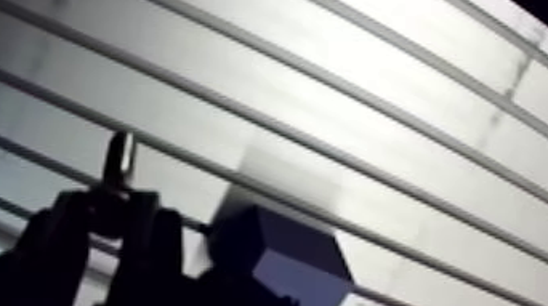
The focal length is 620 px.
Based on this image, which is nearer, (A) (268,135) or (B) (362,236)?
(A) (268,135)

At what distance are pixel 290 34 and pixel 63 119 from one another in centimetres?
17.7

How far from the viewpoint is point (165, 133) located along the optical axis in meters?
0.448

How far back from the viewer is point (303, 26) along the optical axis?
0.434 meters

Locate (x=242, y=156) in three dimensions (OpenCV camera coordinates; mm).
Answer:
(-23, 2, 462)

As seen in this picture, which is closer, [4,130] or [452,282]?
[4,130]

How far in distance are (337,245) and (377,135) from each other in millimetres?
92

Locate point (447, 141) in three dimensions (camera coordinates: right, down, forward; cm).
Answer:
(14.2, -0.9, 48.9)

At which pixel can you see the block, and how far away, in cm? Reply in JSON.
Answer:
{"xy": [278, 257], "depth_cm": 41.8}

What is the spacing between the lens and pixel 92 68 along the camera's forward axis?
0.423 meters

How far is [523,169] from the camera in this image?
0.500 meters

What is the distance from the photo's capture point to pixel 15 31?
0.405 m

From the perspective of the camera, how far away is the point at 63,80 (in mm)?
423

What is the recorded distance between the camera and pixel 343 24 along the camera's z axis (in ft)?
1.435

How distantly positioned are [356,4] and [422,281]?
0.250 m

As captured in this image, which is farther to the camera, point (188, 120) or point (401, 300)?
point (401, 300)

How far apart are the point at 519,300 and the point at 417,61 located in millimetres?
274

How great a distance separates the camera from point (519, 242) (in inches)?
21.10
